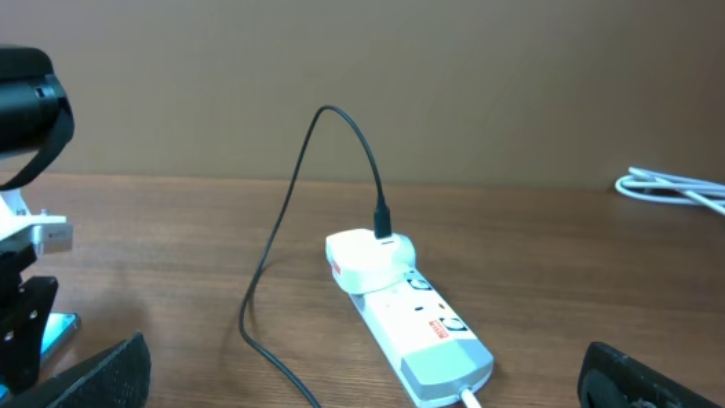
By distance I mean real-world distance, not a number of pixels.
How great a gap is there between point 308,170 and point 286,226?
5.78 inches

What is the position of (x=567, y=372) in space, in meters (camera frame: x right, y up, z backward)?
(0.153, -0.126, -0.333)

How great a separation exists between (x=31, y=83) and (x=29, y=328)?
0.15 meters

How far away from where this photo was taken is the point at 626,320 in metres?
0.39

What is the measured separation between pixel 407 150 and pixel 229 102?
0.26 m

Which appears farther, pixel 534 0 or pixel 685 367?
pixel 534 0

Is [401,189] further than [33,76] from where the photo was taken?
Yes

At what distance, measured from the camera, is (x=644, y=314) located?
0.39m

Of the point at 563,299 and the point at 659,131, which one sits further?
the point at 659,131

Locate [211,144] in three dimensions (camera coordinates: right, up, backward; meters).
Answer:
(-0.218, 0.087, -0.647)

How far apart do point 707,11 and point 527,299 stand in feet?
1.40

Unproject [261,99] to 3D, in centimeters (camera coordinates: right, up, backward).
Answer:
(-13.9, 14.3, -61.3)

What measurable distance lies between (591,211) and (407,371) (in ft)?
1.26

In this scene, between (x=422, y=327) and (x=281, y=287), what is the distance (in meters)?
0.15

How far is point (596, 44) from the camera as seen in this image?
55.1 centimetres

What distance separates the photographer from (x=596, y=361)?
9.0 cm

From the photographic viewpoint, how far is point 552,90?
1.903 feet

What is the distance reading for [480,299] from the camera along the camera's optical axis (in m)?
0.41

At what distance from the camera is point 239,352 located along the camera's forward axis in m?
0.35

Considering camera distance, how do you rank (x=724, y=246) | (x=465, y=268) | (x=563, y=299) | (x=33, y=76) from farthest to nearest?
(x=724, y=246) > (x=465, y=268) > (x=563, y=299) > (x=33, y=76)

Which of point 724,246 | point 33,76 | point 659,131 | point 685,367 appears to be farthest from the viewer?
point 659,131

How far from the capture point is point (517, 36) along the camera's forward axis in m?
0.55

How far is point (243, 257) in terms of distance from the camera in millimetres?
473
